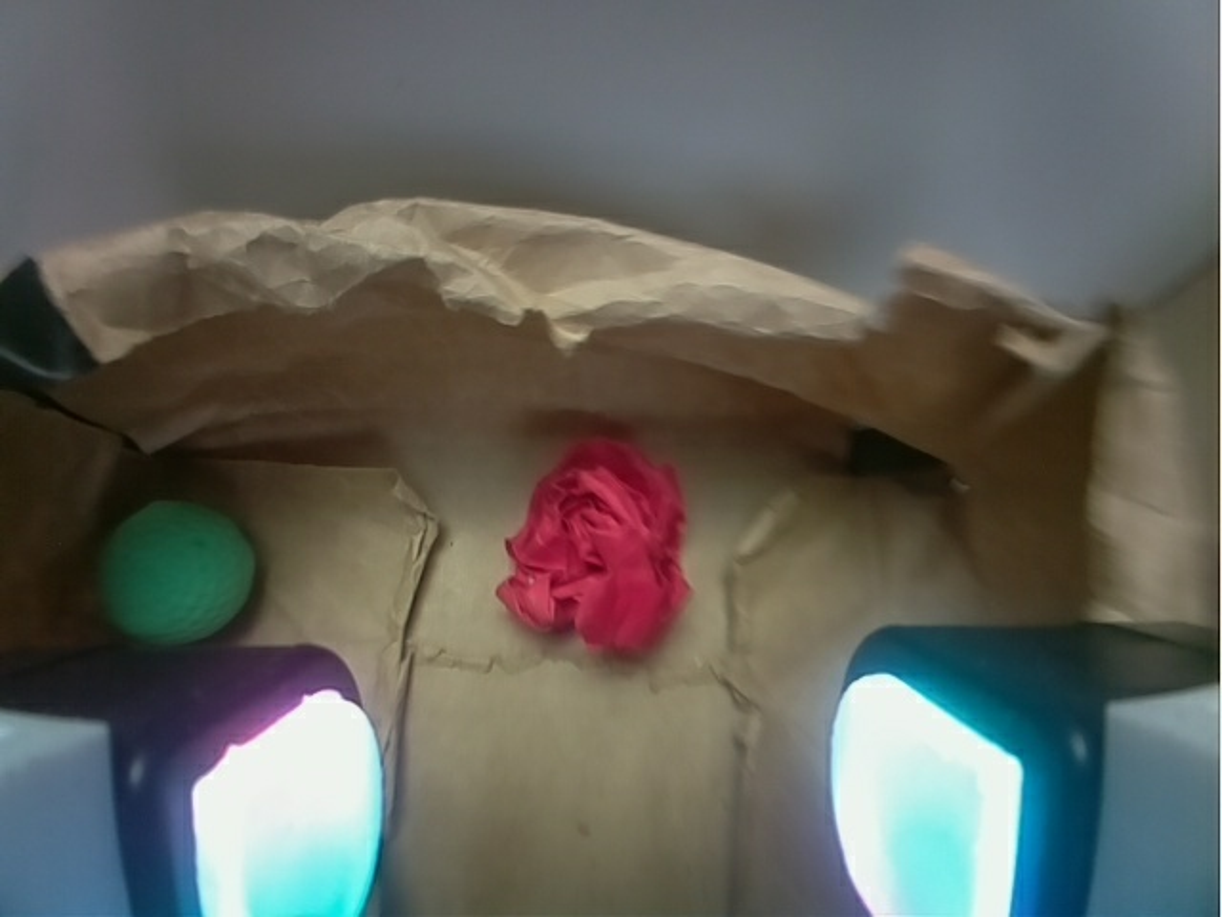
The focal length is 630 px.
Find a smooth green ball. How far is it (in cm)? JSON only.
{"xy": [176, 562], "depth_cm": 16.7}
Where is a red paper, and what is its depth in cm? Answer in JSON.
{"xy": [596, 545], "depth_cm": 17.3}
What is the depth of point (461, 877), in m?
0.175
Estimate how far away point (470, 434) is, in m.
0.209
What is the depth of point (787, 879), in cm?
17.9
